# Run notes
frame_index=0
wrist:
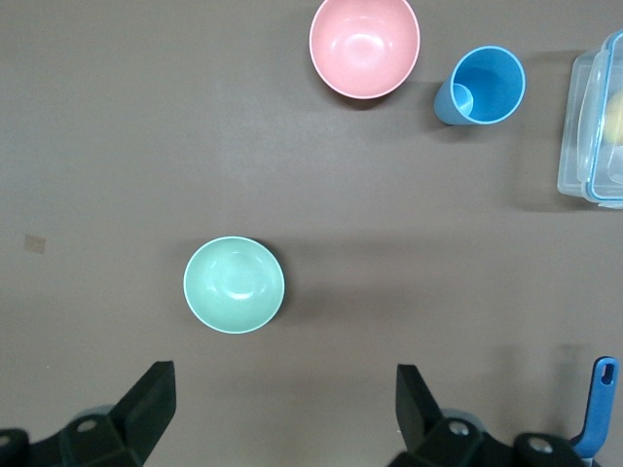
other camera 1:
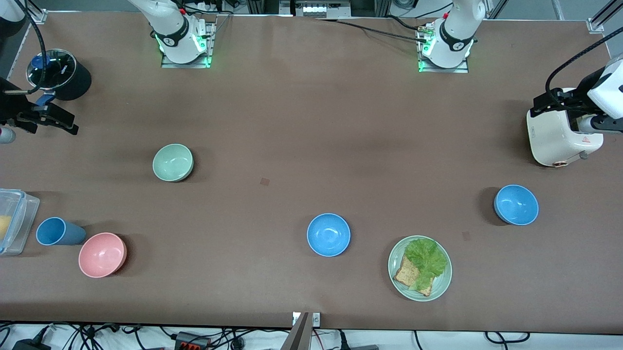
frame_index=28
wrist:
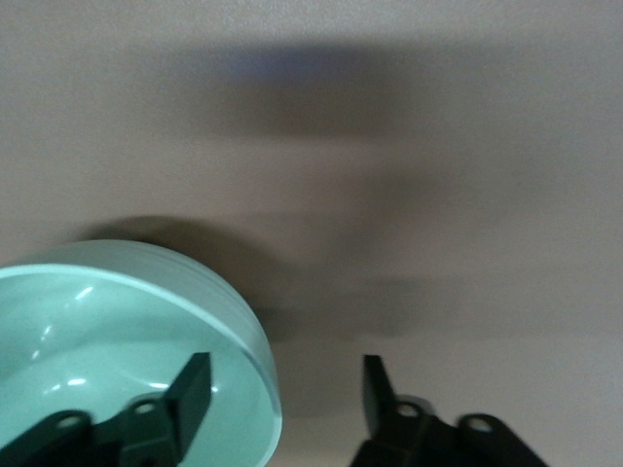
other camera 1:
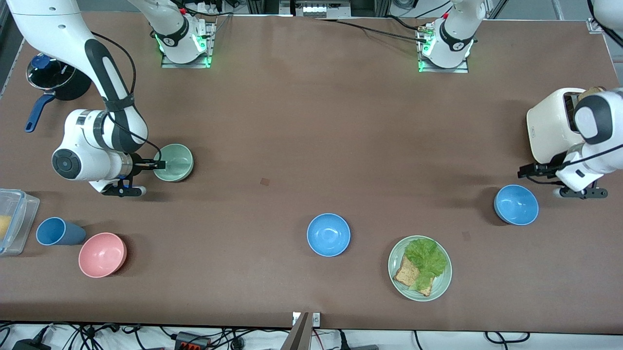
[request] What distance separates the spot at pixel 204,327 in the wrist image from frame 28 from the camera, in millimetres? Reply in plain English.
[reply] 185 mm.
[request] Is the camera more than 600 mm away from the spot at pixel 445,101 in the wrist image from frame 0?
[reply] No
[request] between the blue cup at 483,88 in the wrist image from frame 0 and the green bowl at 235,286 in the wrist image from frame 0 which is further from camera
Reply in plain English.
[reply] It's the green bowl.
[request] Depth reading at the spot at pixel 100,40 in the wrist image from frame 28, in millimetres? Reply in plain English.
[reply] I'd say 134 mm.
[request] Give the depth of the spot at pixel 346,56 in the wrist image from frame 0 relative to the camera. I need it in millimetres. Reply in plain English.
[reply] Approximately 497 mm.
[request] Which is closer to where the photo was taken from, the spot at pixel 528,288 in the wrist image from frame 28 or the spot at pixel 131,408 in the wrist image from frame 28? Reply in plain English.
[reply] That would be the spot at pixel 131,408 in the wrist image from frame 28.
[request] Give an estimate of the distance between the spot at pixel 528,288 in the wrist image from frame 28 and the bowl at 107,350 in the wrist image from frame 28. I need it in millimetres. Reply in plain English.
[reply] Best guess: 210 mm.
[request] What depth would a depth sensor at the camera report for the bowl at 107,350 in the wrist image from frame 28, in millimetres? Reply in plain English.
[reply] Estimated at 189 mm.
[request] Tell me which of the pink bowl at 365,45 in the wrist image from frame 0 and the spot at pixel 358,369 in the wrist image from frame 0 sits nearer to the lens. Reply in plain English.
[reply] Going with the pink bowl at 365,45 in the wrist image from frame 0.
